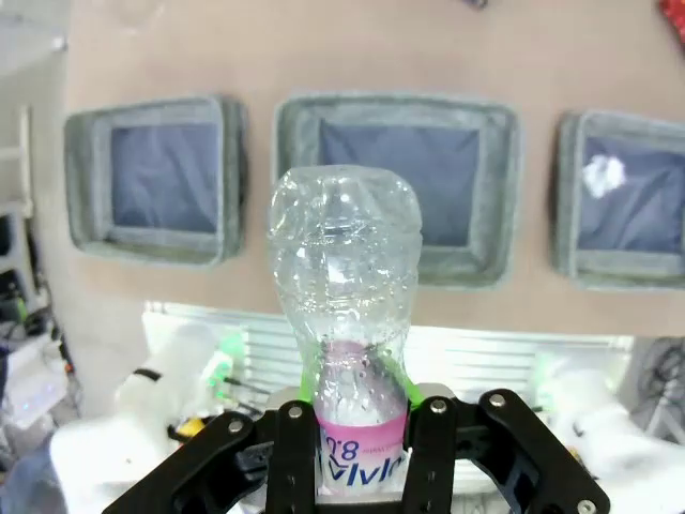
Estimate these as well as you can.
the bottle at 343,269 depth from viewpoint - 122 mm.
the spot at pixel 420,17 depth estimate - 429 mm.
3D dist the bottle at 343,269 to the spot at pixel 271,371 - 721 mm.
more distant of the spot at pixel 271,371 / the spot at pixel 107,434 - The spot at pixel 271,371.
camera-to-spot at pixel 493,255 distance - 474 mm.
